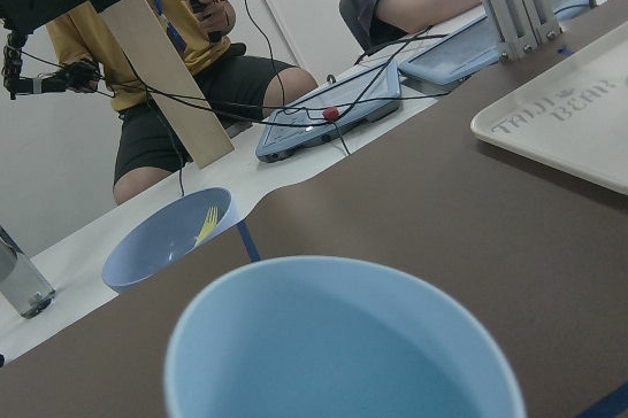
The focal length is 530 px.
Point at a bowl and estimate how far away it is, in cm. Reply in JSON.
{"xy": [163, 237], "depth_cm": 77.2}
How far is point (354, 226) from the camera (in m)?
0.48
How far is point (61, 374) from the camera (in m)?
0.51
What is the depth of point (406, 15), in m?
1.29
